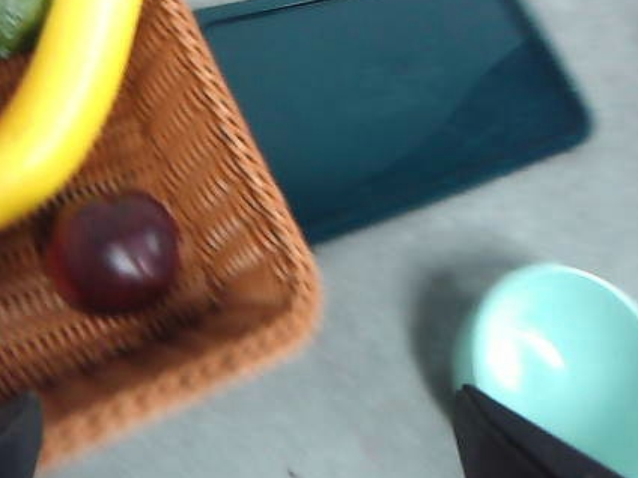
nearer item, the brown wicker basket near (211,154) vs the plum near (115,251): plum
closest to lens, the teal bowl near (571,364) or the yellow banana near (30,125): yellow banana
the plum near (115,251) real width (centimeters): 5.8
